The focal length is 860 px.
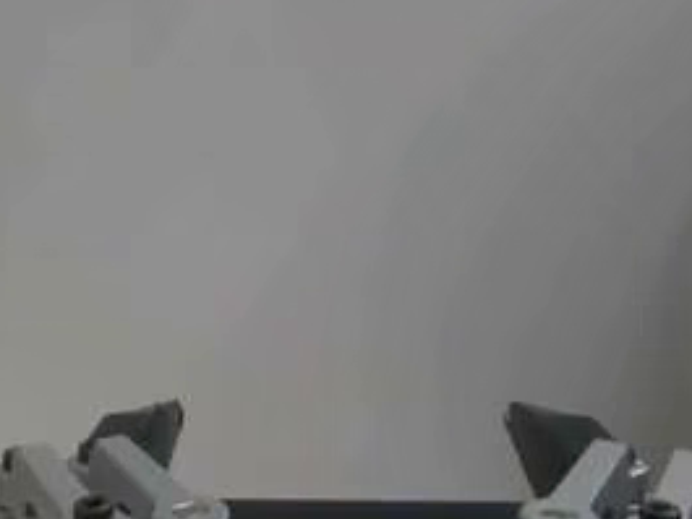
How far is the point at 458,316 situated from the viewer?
0.713m

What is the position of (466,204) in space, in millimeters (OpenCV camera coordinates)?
(98, -46, 711)

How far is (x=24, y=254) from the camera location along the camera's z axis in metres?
0.654

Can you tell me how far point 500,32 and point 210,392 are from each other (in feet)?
1.241

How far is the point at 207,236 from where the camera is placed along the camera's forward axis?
2.220 feet

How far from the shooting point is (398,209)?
701 mm

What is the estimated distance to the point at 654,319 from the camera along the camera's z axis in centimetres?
74.2

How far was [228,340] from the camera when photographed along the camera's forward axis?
68.3 cm

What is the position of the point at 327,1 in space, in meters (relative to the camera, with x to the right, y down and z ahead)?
(-0.016, -0.210, 0.685)

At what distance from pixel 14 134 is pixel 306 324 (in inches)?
10.80

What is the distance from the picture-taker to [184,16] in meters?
0.667

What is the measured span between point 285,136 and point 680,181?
0.340 metres

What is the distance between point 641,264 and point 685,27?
0.207m

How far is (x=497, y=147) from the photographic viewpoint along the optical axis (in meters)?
0.713

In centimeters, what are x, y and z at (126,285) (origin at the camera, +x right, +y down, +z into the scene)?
(-17.3, 2.0, 66.8)

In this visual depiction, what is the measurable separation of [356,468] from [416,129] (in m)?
0.280

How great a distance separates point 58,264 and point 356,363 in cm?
24.9

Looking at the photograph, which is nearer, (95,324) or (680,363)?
(95,324)

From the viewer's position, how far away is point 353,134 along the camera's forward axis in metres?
0.692
